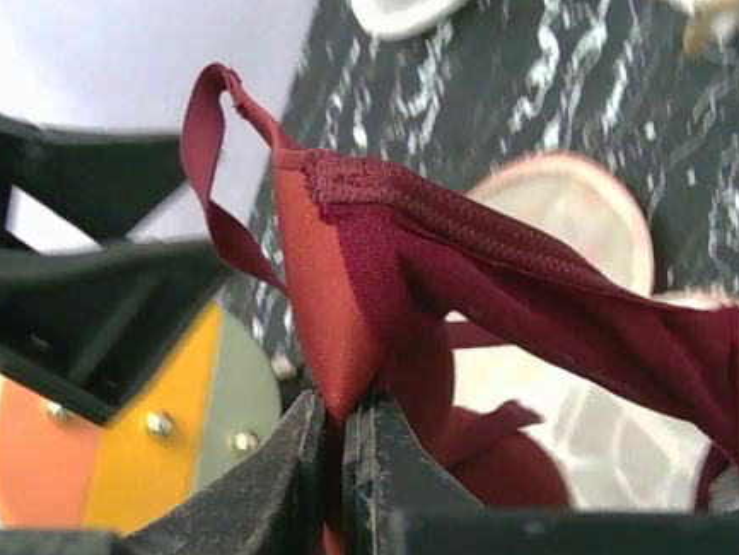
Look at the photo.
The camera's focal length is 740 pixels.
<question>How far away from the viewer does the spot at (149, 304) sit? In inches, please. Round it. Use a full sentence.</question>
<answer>The range from the camera to the spot at (149, 304) is 11 in.</answer>
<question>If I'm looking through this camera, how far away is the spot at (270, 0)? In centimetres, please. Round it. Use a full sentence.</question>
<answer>From the lens, the spot at (270, 0) is about 89 cm away.</answer>
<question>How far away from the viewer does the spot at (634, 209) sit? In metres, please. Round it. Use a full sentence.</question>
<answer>The spot at (634, 209) appears at a camera distance of 0.44 m.</answer>
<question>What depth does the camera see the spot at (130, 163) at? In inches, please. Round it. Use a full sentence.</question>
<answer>The z-distance from the camera to the spot at (130, 163) is 14 in.</answer>
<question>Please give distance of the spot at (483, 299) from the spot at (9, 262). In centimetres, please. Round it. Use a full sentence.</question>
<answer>Measured in 3D, the distance from the spot at (483, 299) to the spot at (9, 262) is 17 cm.</answer>
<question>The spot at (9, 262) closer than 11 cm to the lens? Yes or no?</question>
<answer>no</answer>
